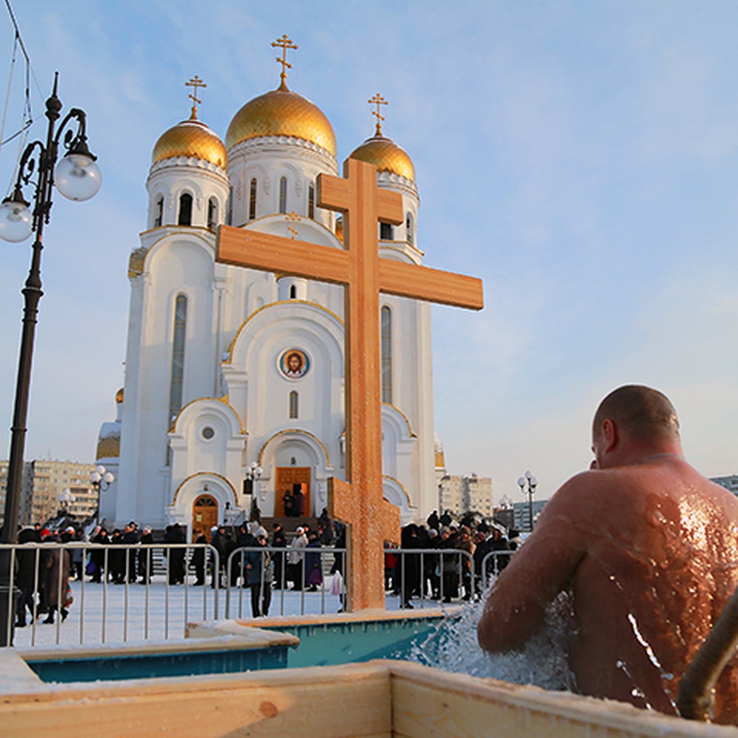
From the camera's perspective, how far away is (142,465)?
27.6 metres

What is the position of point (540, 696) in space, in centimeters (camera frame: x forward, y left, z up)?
(130, -31, -59)

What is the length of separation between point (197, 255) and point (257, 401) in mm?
6771

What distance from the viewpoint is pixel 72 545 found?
21.9ft

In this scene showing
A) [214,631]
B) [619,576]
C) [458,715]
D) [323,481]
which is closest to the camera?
[458,715]

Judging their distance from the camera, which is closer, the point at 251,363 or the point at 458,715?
the point at 458,715

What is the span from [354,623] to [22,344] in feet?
16.9

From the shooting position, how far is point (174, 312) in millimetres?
29203

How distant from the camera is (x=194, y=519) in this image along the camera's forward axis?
24.9m

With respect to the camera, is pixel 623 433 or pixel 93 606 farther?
pixel 93 606

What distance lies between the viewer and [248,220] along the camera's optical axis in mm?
31859

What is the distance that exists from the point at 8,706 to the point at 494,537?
1263 centimetres

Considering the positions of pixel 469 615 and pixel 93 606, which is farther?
pixel 93 606

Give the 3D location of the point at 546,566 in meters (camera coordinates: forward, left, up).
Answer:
(2.05, -0.51, -0.56)

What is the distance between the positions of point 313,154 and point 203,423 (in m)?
14.0

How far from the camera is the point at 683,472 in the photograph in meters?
2.15

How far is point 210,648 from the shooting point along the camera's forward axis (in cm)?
292

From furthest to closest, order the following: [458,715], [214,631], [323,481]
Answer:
1. [323,481]
2. [214,631]
3. [458,715]

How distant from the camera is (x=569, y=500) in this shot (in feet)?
6.82

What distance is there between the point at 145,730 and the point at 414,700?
1.90ft

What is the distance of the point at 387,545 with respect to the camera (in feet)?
42.3

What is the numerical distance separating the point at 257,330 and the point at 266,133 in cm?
1033

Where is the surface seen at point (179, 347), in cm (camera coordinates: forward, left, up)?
(2902, 765, 88)
